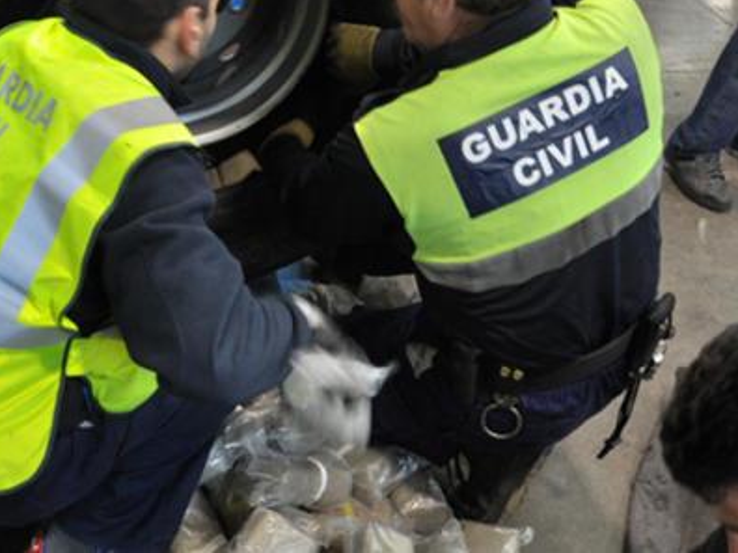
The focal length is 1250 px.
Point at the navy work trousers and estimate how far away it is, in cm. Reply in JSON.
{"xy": [453, 403], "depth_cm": 214.3}
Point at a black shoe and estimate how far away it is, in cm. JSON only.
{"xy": [489, 481], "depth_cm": 223.2}
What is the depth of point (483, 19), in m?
1.863
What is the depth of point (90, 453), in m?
1.903
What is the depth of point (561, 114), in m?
1.841
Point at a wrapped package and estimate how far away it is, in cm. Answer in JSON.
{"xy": [282, 485], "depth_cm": 215.0}
